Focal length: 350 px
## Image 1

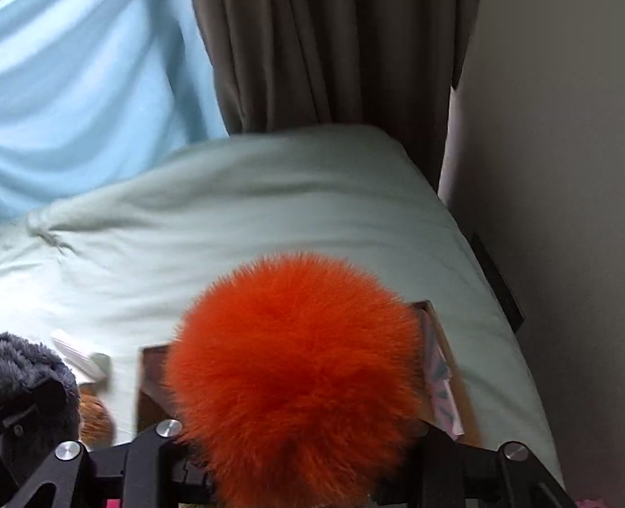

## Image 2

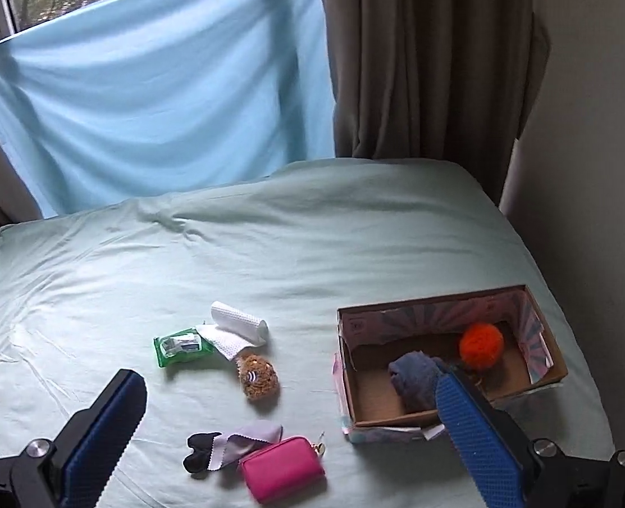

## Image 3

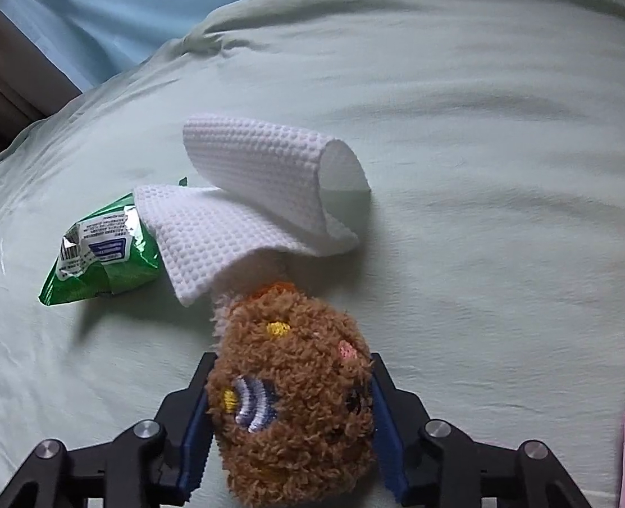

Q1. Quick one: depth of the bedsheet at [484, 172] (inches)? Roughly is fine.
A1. Roughly 6 inches from the viewpoint.

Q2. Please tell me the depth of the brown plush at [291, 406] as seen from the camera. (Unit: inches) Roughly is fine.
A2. Its depth is about 3 inches.

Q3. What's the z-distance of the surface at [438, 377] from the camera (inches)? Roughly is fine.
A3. Somewhere near 4 inches.

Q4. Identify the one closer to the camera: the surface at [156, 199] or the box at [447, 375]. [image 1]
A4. It looks like the box at [447, 375] is nearer.

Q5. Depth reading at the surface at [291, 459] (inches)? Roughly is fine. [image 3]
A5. It's about 3 inches away.

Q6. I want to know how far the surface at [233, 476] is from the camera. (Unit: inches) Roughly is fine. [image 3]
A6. The depth is 3 inches.

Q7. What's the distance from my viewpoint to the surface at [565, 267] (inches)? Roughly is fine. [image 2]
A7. Roughly 27 inches from the viewpoint.

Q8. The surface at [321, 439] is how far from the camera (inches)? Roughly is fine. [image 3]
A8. Around 3 inches.

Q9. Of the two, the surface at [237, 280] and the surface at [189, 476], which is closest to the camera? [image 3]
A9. the surface at [189, 476]

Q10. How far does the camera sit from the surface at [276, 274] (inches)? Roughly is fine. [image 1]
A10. It's 4 inches away.

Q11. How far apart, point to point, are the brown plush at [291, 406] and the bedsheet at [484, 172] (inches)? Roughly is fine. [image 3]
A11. Estimated: 5 inches.

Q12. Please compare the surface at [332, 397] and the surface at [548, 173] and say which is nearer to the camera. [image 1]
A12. The surface at [332, 397] is closer to the camera.

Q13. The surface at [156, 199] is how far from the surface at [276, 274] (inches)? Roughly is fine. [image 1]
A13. They're about 23 inches apart.

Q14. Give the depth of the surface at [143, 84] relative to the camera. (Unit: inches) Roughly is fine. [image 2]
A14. 34 inches.

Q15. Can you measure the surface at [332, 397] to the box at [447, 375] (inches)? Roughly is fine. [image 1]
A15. About 10 inches, straight-line.

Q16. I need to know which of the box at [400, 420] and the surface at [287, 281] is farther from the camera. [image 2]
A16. The surface at [287, 281] is the more distant one.

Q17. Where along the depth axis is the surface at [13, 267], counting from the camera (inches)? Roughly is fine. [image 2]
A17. It's 29 inches away.

